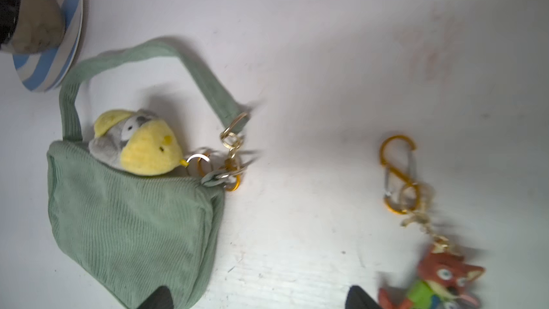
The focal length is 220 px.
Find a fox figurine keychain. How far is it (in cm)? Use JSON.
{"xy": [437, 306], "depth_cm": 13.8}
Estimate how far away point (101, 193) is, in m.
0.24
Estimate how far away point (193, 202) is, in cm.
19.6
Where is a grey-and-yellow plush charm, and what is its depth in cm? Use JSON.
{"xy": [135, 144], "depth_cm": 19.0}
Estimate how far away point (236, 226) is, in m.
0.21
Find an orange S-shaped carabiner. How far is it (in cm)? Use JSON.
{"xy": [407, 179], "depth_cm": 15.5}
